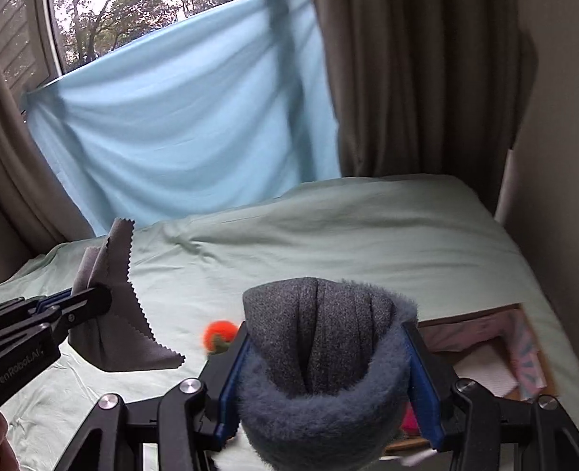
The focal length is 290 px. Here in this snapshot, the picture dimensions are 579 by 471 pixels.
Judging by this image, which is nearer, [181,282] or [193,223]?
[181,282]

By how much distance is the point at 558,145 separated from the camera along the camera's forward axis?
46.1 centimetres

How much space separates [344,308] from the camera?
0.109 m

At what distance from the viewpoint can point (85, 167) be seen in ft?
3.312

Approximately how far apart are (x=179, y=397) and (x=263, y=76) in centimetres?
93.8

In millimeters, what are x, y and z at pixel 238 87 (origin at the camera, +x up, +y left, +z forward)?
(476, 176, 853)

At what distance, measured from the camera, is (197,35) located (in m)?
0.736

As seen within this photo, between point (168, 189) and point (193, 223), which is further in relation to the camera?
point (168, 189)

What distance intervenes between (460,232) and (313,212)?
356 millimetres

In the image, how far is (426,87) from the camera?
665 millimetres

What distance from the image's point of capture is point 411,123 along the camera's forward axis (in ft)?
2.387

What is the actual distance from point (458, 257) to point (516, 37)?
0.617 m

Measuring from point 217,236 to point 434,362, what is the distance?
2.321ft

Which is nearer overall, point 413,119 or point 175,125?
point 413,119

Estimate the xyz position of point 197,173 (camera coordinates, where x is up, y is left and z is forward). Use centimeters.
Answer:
(23.3, 34.7, 104.8)

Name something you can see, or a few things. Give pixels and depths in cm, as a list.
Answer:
- box [482, 324]: 35.9 cm
- fuzzy blue-grey rolled sock [325, 386]: 9.0 cm
- cloth [120, 324]: 16.0 cm

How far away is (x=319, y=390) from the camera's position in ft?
0.294

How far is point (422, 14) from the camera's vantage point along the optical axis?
1.734ft
